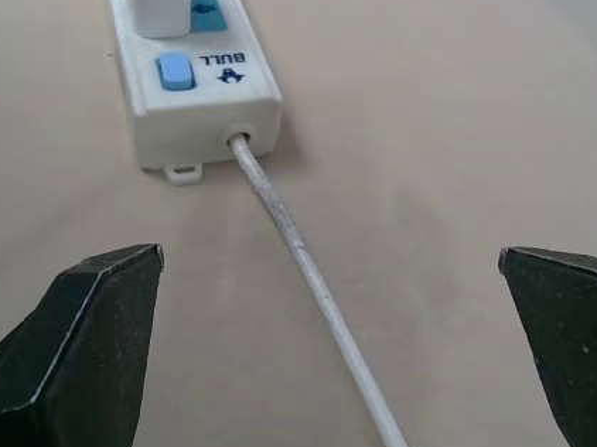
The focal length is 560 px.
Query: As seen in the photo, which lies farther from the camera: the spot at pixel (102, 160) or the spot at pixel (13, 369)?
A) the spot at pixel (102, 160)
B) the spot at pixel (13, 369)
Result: A
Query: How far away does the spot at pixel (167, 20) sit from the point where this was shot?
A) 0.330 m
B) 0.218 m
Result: B
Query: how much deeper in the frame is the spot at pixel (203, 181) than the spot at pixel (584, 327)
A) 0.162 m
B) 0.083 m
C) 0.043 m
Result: A
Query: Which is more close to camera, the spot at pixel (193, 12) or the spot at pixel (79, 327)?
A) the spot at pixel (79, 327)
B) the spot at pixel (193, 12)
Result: A
